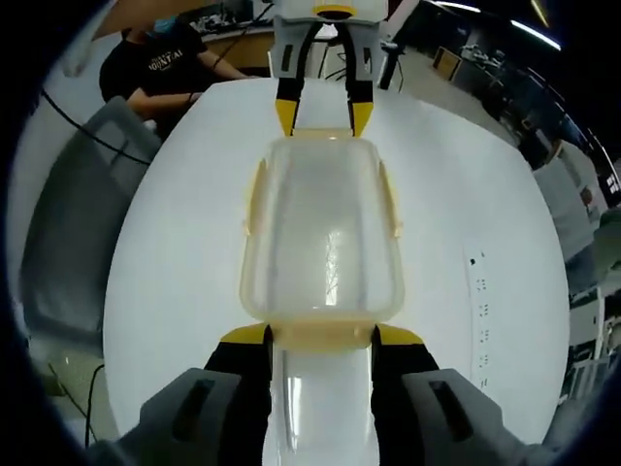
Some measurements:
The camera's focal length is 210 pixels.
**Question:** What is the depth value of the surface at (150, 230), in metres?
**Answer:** roughly 0.237 metres

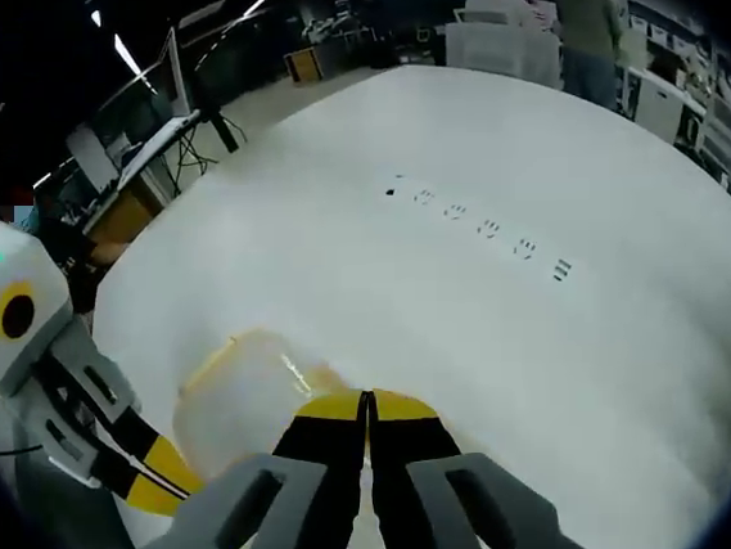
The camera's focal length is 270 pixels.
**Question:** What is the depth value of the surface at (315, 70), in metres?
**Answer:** roughly 3.854 metres

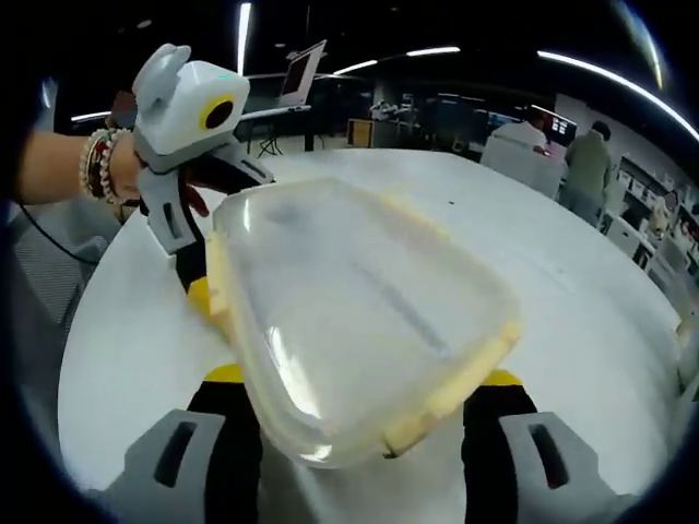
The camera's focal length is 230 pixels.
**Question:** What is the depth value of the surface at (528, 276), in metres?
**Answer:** roughly 0.217 metres

